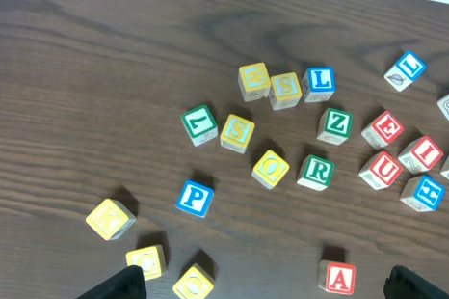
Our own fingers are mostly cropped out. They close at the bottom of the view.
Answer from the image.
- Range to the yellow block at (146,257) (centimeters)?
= 30.5
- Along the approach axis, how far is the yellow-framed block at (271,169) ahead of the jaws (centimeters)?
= 23.2
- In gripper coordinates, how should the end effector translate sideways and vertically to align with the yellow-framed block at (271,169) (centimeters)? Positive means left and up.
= (-0.9, -7.1)
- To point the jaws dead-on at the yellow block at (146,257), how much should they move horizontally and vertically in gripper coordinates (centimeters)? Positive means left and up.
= (11.3, -13.5)
